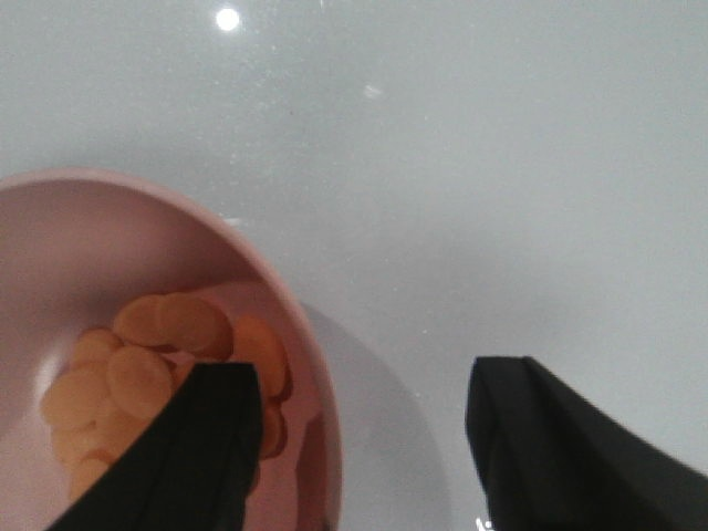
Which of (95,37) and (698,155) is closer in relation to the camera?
(698,155)

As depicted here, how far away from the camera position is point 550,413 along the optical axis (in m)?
0.091

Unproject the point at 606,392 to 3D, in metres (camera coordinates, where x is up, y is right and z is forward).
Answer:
(-0.043, 0.079, 0.170)

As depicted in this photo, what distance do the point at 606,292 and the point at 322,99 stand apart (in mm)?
112

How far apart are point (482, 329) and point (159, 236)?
0.104 m

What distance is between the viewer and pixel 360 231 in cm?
18.1

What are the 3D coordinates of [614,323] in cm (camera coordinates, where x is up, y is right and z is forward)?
(-2.2, 8.2, 17.1)

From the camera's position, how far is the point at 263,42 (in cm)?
18.9

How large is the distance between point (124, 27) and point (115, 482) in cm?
17.0

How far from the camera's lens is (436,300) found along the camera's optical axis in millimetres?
178

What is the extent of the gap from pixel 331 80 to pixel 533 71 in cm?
6.7

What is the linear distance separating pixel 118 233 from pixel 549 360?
138mm

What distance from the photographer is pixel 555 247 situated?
17.5 cm

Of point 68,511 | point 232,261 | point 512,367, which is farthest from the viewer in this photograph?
point 232,261

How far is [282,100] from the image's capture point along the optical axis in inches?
7.34

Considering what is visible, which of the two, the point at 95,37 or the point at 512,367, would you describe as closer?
the point at 512,367

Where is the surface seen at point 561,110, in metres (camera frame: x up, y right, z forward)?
(0.046, 0.068, 0.177)

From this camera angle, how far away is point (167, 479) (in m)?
0.077

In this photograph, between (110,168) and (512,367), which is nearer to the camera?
(512,367)

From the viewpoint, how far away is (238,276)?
0.163m

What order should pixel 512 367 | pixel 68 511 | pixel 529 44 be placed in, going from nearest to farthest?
pixel 68 511 < pixel 512 367 < pixel 529 44

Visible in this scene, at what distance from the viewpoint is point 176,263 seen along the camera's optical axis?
0.171 m

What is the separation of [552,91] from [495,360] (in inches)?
4.21
